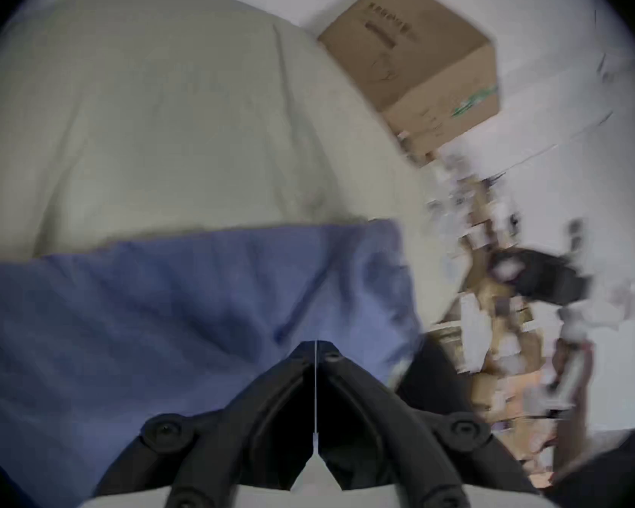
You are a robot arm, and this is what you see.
Prompt: Which of these is closer to the viewer: the surface at (383, 185) or the surface at (284, 183)?
A. the surface at (284, 183)
B. the surface at (383, 185)
Response: A

Prompt: Is the surface at (423, 170) nearer to the point the photo was taken from than the surface at (159, 278)?
A. No
B. Yes
Response: A

Prompt: whats closer to the camera the surface at (449, 329) or the surface at (379, 171)
A. the surface at (379, 171)
B. the surface at (449, 329)
Response: A

